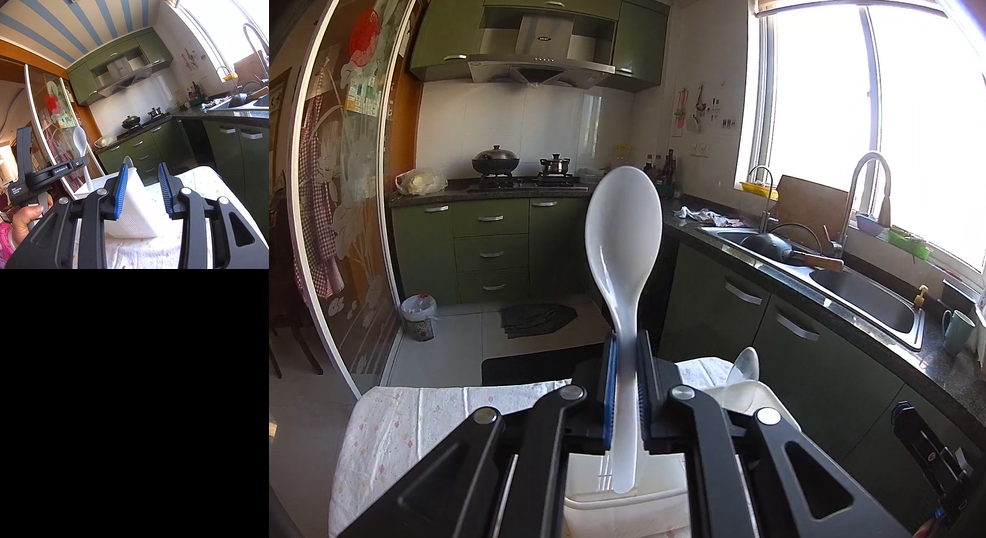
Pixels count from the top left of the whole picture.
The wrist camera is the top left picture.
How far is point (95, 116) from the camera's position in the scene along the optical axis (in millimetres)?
2404

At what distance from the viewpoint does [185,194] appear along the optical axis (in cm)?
7.3

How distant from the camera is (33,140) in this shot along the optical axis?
108.32 inches

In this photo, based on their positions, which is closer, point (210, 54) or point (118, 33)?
point (210, 54)

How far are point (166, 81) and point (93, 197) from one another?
2453mm

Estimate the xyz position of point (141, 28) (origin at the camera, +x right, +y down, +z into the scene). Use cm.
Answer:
(10.0, -188.7, 168.4)

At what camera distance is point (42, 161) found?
110.37 inches

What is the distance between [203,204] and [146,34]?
2.438 metres

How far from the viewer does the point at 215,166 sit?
2.924 feet

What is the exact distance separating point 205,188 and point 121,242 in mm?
257

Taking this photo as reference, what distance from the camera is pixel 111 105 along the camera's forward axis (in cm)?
234.7

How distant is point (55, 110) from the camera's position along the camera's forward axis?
1371mm

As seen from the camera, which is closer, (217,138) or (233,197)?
(233,197)

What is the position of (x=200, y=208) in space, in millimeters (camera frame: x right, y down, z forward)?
(38, 44, 59)

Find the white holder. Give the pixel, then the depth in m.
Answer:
[136,209], 0.191 m

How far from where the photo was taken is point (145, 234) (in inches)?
8.20

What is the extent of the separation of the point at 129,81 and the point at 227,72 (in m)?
1.467

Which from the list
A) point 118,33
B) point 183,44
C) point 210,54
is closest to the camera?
point 210,54
